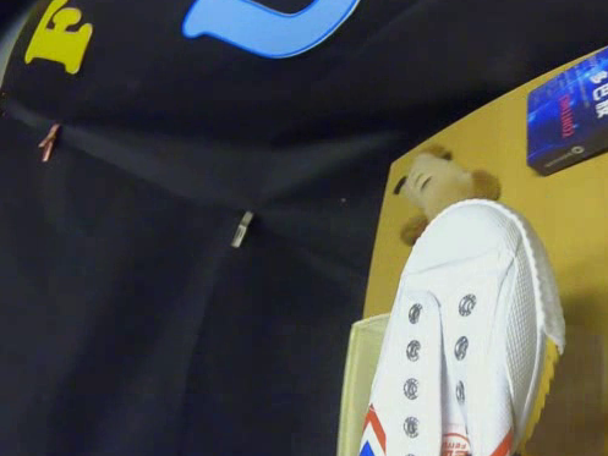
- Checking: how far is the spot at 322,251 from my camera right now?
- Roughly 47.2 inches
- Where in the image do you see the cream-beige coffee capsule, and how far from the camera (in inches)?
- Cream-beige coffee capsule not found
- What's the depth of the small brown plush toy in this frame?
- Roughly 22.9 inches
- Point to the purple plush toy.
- Purple plush toy not visible
